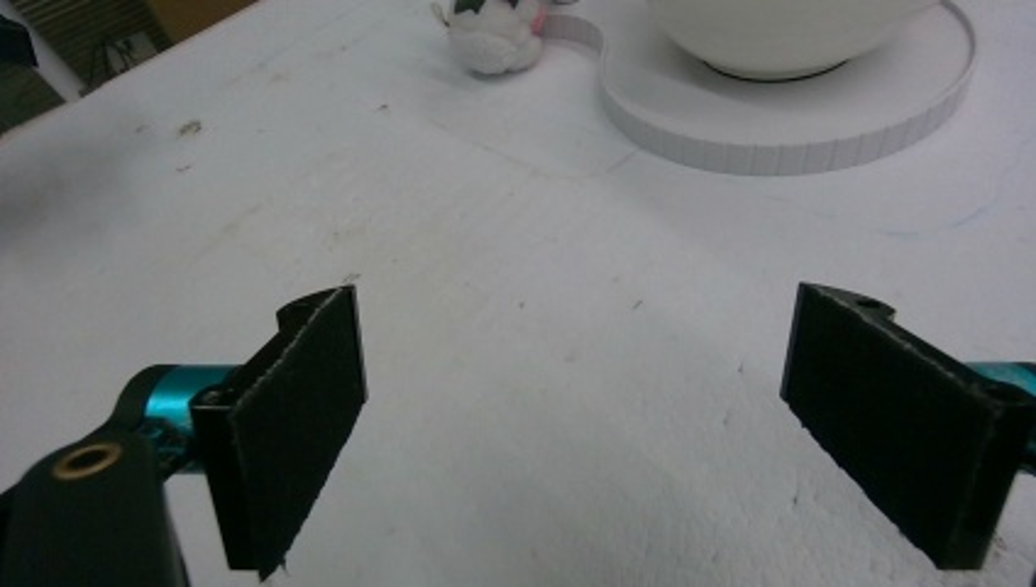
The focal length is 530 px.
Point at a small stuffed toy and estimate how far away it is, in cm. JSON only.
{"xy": [494, 28], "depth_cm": 29.6}
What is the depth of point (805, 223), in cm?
20.3
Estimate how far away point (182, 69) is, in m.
0.458
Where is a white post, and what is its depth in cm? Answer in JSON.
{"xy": [54, 72], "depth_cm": 171.0}
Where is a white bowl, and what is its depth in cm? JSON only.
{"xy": [763, 40], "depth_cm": 21.3}
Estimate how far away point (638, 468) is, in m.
0.156
